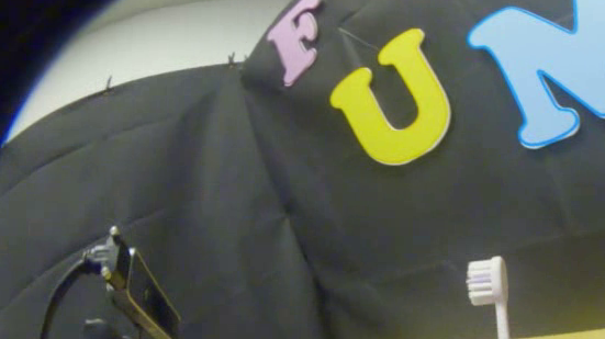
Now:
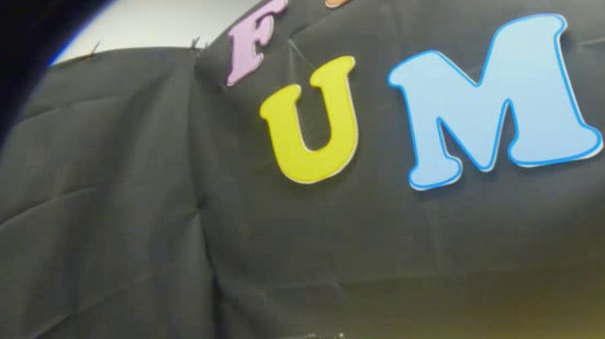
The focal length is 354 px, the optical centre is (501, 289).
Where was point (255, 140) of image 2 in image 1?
[332, 132]
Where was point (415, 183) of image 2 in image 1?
[527, 142]
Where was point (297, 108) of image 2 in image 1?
[371, 90]
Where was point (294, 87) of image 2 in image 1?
[363, 70]
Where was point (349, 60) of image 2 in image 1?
[417, 33]
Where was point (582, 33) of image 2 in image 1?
out of view
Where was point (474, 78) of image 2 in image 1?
[567, 26]
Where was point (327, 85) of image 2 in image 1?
[400, 60]
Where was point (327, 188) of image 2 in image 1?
[425, 164]
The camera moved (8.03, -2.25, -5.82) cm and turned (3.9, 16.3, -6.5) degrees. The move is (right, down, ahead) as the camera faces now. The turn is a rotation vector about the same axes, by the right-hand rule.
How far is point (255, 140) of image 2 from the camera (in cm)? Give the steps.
Same point in image 1: (332, 132)
Lens distortion: too large to triangulate
Estimated depth ~ 72.3 cm
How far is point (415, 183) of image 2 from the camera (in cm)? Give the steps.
Same point in image 1: (527, 142)
Lens distortion: too large to triangulate
Estimated depth ~ 63.8 cm
